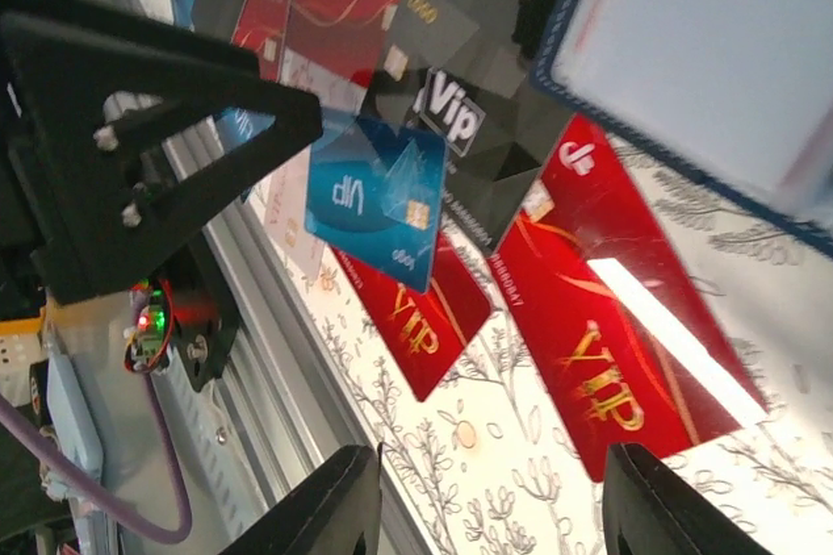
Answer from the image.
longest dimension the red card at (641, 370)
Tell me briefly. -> 7.8 centimeters or so.
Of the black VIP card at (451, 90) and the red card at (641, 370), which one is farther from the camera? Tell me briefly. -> Farther: the black VIP card
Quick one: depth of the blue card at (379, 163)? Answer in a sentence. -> The blue card at (379, 163) sits about 20.5 centimeters away.
